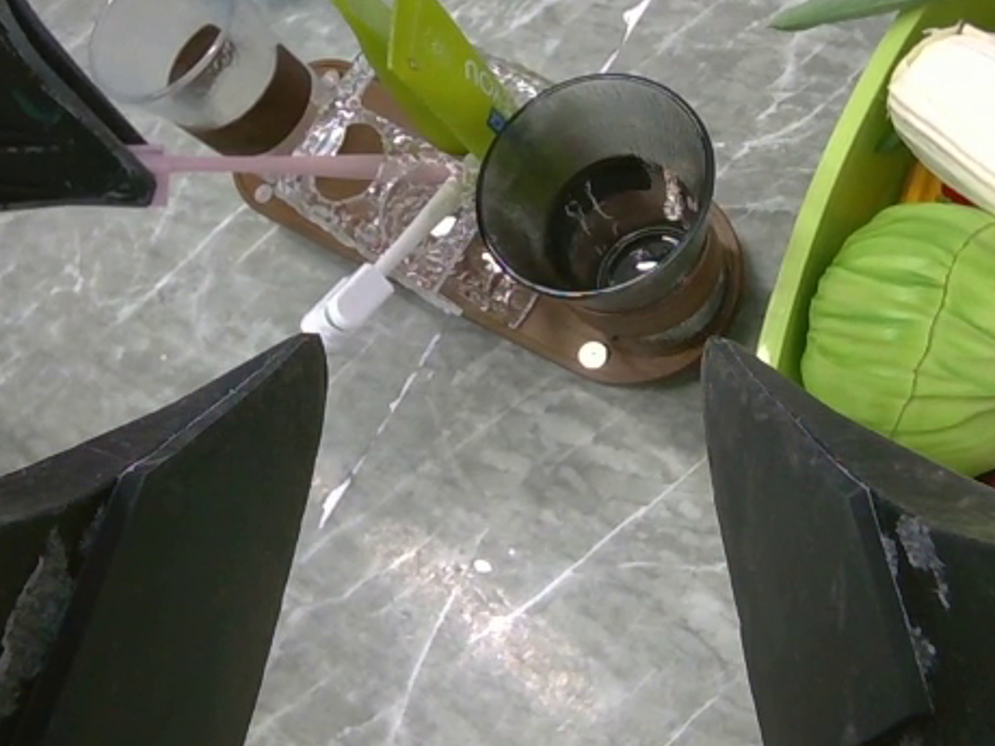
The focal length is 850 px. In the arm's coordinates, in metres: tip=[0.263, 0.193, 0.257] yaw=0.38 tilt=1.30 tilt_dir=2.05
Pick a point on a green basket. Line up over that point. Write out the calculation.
Green basket: at (857, 180)
Spot straight below the gripper: (731, 511)
Offset right in the image ≈ 0.068 m
Offset up in the image ≈ 0.115 m
Image right, in the arm's axes = (cos(yaw), sin(yaw)) = (cos(0.38), sin(0.38)) = (0.929, 0.371)
Image up, in the arm's axes = (-sin(yaw), cos(yaw)) = (-0.371, 0.929)
Move = offset right × image right + offset up × image up = 0.068 × (0.929, 0.371) + 0.115 × (-0.371, 0.929) = (0.021, 0.132) m
Goal = tip + move = (0.263, 0.193) + (0.021, 0.132) = (0.284, 0.325) m
Length of the move = √(0.021² + 0.132²) = 0.134 m
Already lined up (within 0.02 m)? 0.134 ≥ 0.02, so no
